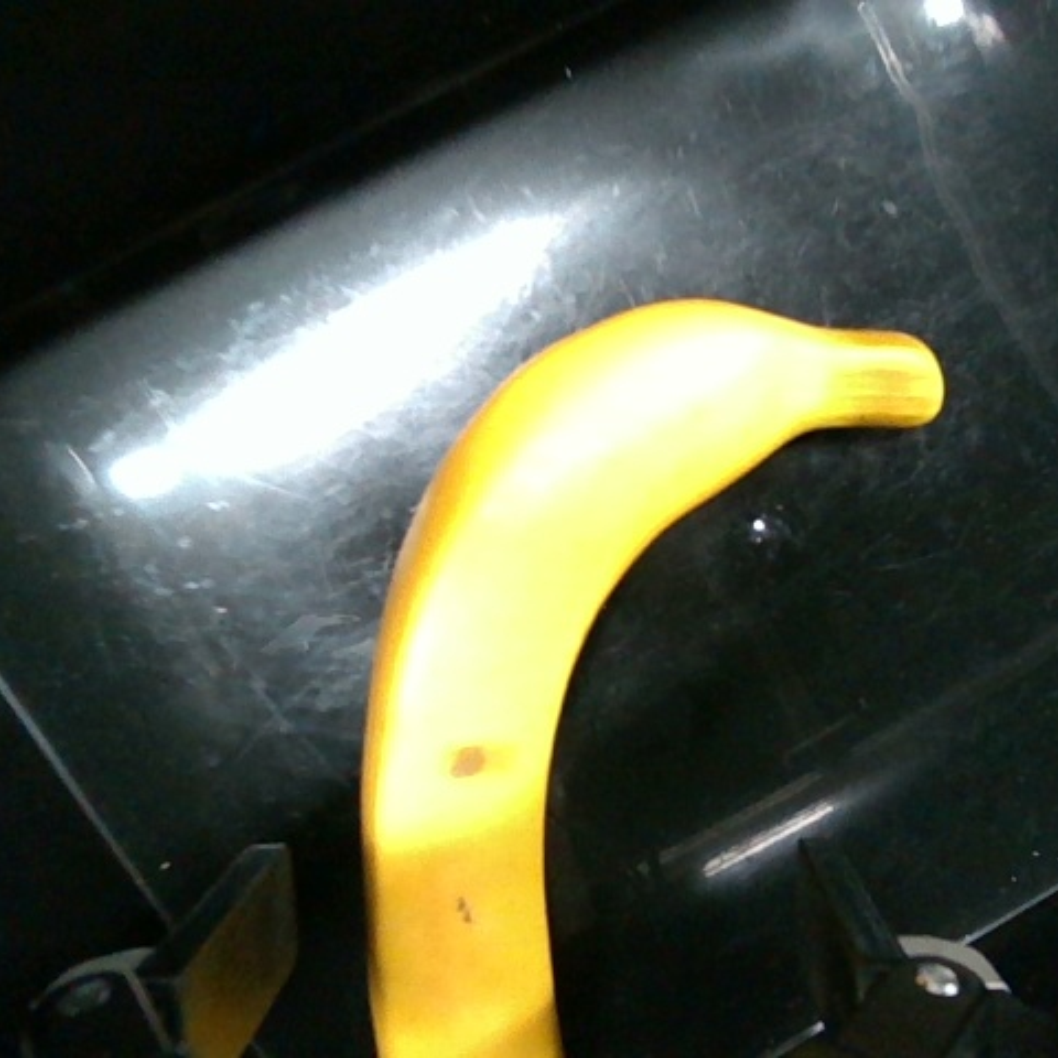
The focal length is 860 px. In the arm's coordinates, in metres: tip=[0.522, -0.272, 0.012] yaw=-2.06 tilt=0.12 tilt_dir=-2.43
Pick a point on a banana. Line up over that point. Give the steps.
Banana: pixel (532, 660)
Going straight down, the gripper lands at: (550, 861)
Gap right in the picture ≈ -0.002 m
Gap up in the picture ≈ 0.044 m
Picture right, in the arm's axes = (cos(yaw), sin(yaw)) = (cos(-2.06), sin(-2.06)) = (-0.470, -0.883)
Picture up, in the arm's axes = (-sin(yaw), cos(yaw)) = (0.883, -0.470)
Move = gap right × picture right + gap up × picture up = -0.002 × (-0.470, -0.883) + 0.044 × (0.883, -0.470) = (0.040, -0.019) m
Target = tip + move = (0.522, -0.272) + (0.040, -0.019) = (0.562, -0.291) m
Distance to move = √(0.040² + (-0.019)²) = 0.044 m
Already lined up (within 0.02 m)? 0.044 ≥ 0.02, so no
